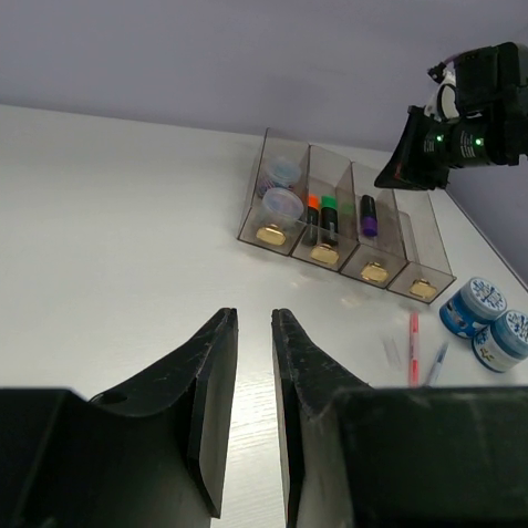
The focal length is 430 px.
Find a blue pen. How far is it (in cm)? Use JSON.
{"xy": [445, 345], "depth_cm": 60.4}
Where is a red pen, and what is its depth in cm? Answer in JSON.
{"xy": [413, 317], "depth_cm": 62.2}
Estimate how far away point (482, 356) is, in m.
0.609
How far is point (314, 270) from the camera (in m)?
0.615
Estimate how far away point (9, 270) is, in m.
0.441
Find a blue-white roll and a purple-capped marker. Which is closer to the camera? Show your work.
Blue-white roll: pixel (506, 342), depth ~ 57.7 cm
Purple-capped marker: pixel (369, 215), depth ~ 72.6 cm
Depths: 57.7 < 72.6
Closer: blue-white roll
